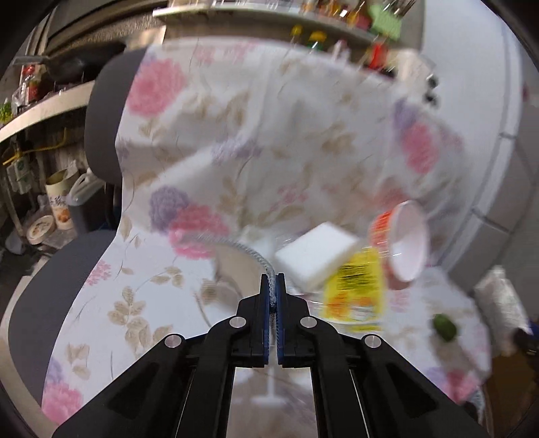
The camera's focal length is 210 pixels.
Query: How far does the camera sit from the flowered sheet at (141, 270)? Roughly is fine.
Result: Approximately 0.26 m.
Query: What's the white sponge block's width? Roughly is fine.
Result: Approximately 0.07 m.
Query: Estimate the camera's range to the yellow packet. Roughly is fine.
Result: Approximately 0.24 m.
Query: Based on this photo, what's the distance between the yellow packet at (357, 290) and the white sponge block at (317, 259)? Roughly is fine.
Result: Approximately 0.07 m.
